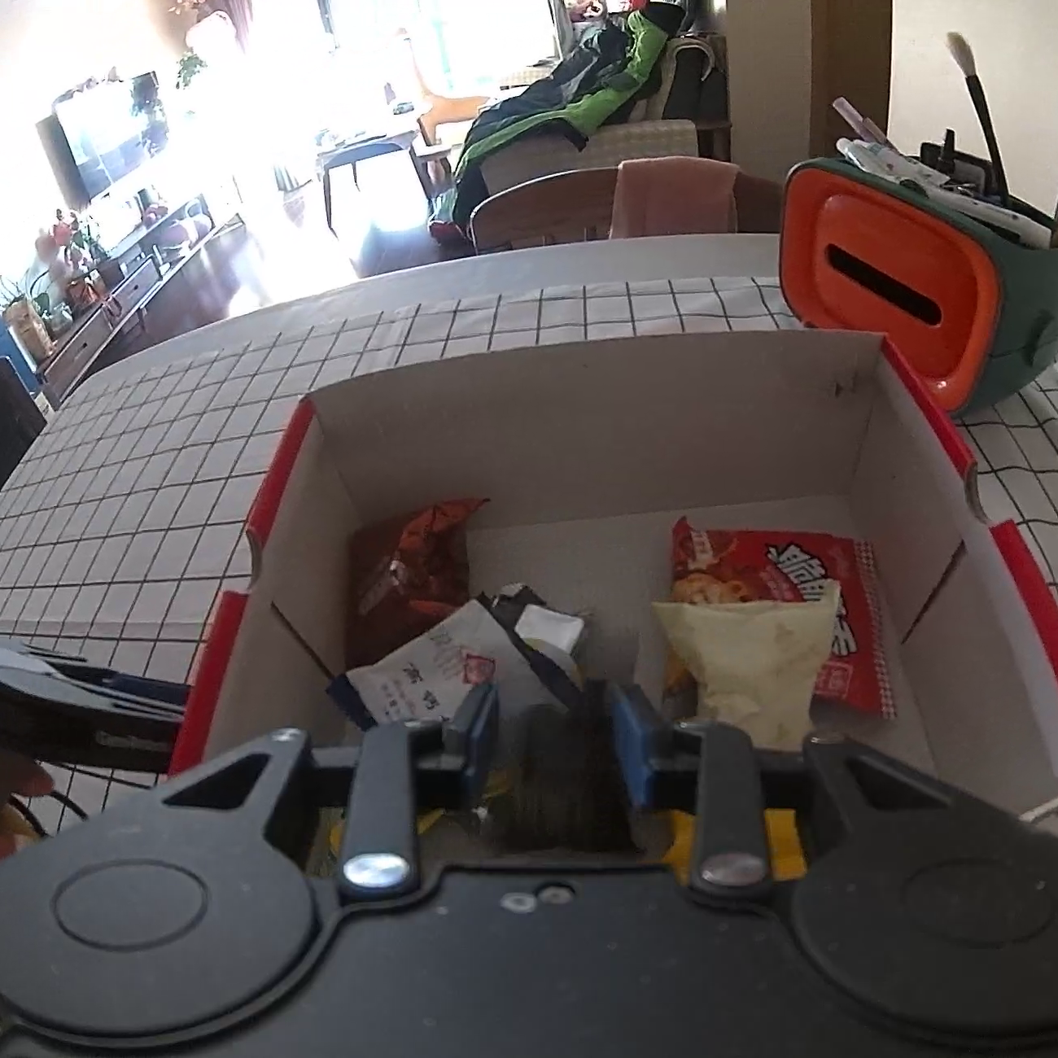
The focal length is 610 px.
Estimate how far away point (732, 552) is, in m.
0.269
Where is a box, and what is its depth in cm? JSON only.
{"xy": [592, 446], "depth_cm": 29.7}
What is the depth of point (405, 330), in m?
0.503
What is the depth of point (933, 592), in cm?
22.2
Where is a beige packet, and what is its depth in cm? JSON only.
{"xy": [754, 659], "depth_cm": 19.3}
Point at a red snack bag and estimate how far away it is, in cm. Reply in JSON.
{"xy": [410, 560], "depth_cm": 27.0}
